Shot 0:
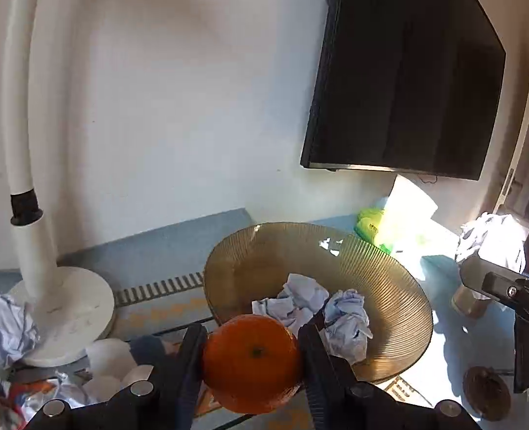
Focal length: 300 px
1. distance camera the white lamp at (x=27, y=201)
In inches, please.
9.6
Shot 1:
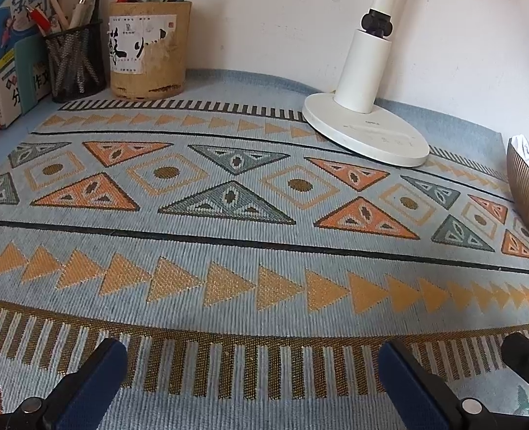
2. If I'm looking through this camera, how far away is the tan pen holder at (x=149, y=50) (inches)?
10.8
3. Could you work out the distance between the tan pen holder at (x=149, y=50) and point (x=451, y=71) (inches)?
16.8
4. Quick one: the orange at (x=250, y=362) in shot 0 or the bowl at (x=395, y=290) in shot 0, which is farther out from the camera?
bowl
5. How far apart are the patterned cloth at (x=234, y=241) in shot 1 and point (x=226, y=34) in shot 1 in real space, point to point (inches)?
12.4
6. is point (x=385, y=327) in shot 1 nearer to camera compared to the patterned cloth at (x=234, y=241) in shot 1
yes
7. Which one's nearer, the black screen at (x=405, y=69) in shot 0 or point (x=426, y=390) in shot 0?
point (x=426, y=390) in shot 0
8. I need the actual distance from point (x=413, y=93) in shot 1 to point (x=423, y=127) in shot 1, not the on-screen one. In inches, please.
2.2
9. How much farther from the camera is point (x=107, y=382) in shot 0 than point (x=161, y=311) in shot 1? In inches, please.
2.1
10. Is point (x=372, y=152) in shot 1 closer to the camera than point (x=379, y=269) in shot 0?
yes
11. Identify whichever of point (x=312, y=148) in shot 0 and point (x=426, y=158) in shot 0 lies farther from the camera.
point (x=426, y=158) in shot 0
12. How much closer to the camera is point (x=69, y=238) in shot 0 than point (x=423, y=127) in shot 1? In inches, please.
2.2
